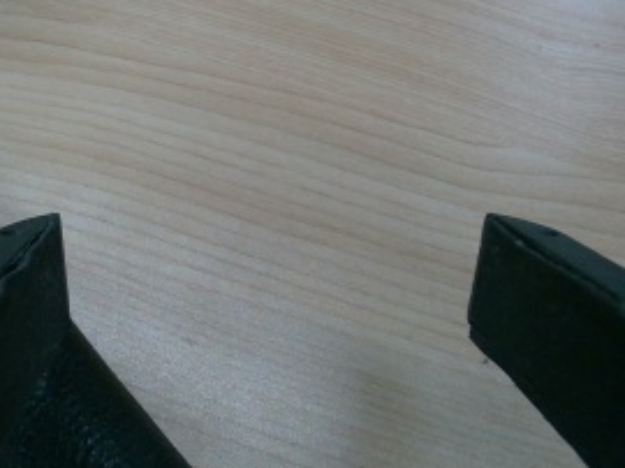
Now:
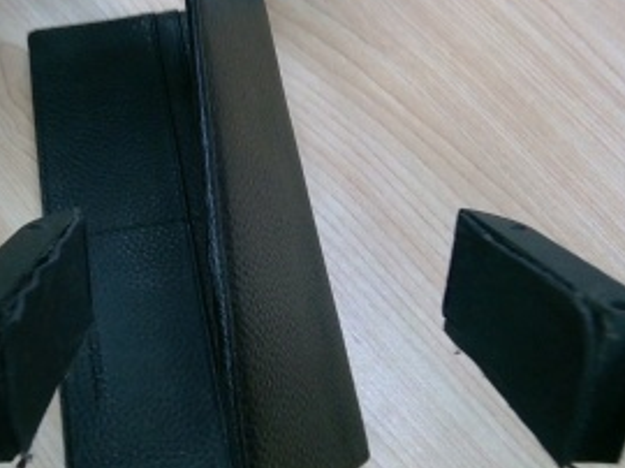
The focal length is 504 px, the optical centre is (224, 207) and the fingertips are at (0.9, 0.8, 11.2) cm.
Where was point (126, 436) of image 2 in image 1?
out of view
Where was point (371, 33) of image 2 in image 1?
[68, 12]
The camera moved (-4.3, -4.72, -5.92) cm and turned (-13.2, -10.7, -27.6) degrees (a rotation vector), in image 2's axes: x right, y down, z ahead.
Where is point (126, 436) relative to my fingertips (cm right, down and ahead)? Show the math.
In image 1: out of view, so can't triangulate
Estimated depth ≈ 16.8 cm
Right of the camera = (x - centre x) · depth / focal length = (126 - 224) · 16.8 / 504 = -3.3 cm
Down from the camera = (y - centre y) · depth / focal length = (436 - 207) · 16.8 / 504 = 7.6 cm
From the fingertips = (right, down, depth) - fingertips = (-3.3, 7.6, 16.8) - (0.9, 0.8, 11.2) = (-4.2, 6.8, 5.6) cm
Would closing now pinch that exact spot? no
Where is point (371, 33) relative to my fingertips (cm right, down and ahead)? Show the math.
In image 1: (68, 12)
Lens distortion: small
Corrected for the turn = (68, 12) rotated by (13.2, 10.7, 27.6) degrees = (297, -163)
Parallax in y = -163 - 33 = -196 px
Pixels from centre = -163 - 207 = -370 px
Depth = (focal length · move down - pixels from centre · move ahead) / parallax = (504 · (-4.72) - (-370) · (-5.92)) / (-196) = (-2378.88 - 2190.4) / (-196) = -4569.28 / (-196) = 23.3 cm
Right of the camera = (x - centre x) · depth / focal length = (371 - 224) · 23.3 / 504 = 6.8 cm
Down from the camera = (y - centre y) · depth / focal length = (33 - 207) · 23.3 / 504 = -8.0 cm
From the fingertips = (right, down, depth) - fingertips = (6.8, -8.0, 23.3) - (0.9, 0.8, 11.2) = (5.9, -8.8, 12.1) cm
Would closing now pinch that exact spot? no
